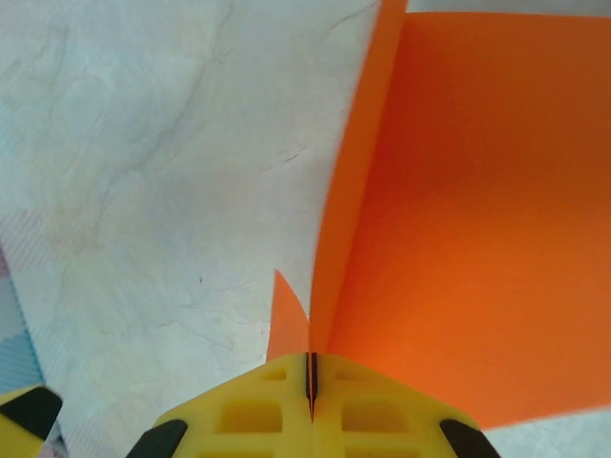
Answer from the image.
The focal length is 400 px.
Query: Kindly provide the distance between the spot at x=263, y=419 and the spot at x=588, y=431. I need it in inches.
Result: Straight line: 5.6in.
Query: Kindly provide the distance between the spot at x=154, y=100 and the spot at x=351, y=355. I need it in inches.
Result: Straight line: 7.7in.
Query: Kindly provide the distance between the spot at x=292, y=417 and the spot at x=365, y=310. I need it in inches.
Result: Straight line: 4.7in.
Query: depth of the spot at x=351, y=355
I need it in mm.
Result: Its depth is about 188mm.
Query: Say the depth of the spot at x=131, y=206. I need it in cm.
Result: Maybe 30.2cm.
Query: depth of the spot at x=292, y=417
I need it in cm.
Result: Estimated at 6.4cm.
